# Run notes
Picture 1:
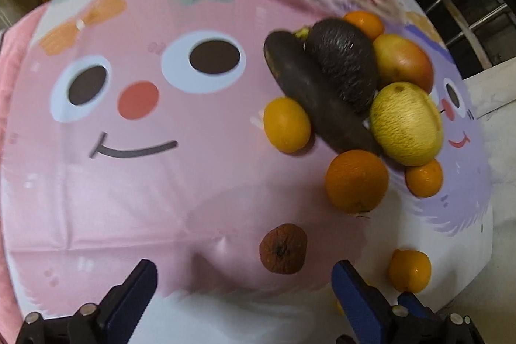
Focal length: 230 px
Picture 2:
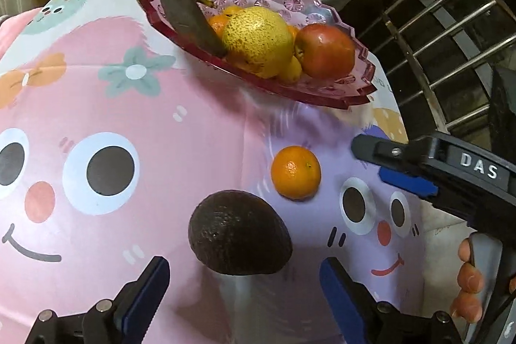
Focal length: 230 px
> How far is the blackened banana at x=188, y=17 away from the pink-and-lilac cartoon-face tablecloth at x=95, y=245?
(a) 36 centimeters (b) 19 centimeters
(b) 19 centimeters
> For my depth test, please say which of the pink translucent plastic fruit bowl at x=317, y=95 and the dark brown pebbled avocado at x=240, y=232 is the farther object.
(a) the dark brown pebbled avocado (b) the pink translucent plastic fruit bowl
(b) the pink translucent plastic fruit bowl
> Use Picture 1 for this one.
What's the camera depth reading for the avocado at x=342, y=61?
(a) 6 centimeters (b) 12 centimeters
(b) 12 centimeters
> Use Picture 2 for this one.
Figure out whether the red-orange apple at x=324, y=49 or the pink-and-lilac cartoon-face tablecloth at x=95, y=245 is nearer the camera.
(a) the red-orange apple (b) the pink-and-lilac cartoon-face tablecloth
(b) the pink-and-lilac cartoon-face tablecloth
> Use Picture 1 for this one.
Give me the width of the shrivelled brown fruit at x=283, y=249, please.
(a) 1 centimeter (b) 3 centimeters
(b) 3 centimeters
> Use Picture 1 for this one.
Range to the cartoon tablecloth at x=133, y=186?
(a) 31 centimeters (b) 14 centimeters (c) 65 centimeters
(b) 14 centimeters
